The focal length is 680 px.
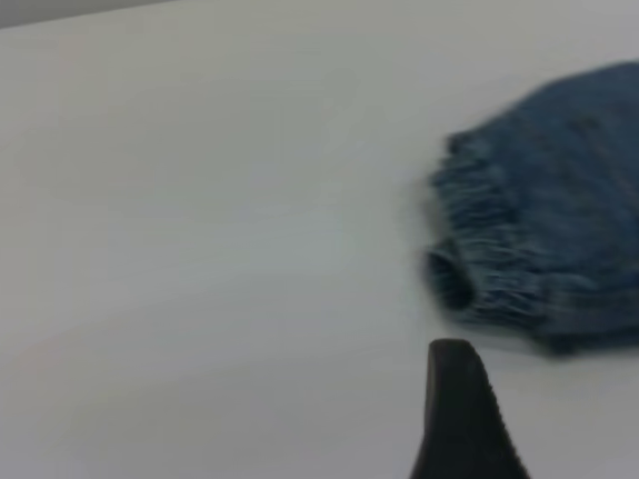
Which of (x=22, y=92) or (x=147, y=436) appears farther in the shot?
(x=22, y=92)

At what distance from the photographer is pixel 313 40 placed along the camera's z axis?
0.644 m

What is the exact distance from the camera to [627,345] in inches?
18.13

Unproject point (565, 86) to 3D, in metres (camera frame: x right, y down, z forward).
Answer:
(0.205, -0.128, 0.571)

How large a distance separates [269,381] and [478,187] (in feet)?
0.703

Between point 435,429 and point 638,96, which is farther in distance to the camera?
point 638,96

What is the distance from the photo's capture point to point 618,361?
0.453m

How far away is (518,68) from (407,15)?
0.123m

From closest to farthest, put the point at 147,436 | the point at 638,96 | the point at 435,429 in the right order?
the point at 435,429, the point at 147,436, the point at 638,96

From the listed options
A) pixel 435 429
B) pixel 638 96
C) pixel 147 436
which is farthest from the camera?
pixel 638 96

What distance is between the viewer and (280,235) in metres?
0.509

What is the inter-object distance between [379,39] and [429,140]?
0.450 feet

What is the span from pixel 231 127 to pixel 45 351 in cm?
23.3

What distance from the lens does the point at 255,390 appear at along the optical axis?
437mm

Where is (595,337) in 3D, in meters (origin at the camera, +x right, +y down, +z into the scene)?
(0.187, 0.067, 0.464)

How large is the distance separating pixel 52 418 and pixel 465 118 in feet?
1.299

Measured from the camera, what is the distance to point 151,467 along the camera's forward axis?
40.7 cm

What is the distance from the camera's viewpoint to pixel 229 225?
514 mm

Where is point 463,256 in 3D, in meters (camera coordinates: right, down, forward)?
(0.102, 0.012, 0.479)

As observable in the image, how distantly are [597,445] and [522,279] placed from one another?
0.367 feet

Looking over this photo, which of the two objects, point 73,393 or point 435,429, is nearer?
point 435,429

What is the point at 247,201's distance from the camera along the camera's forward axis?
0.527 metres

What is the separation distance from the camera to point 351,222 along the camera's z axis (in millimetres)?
517
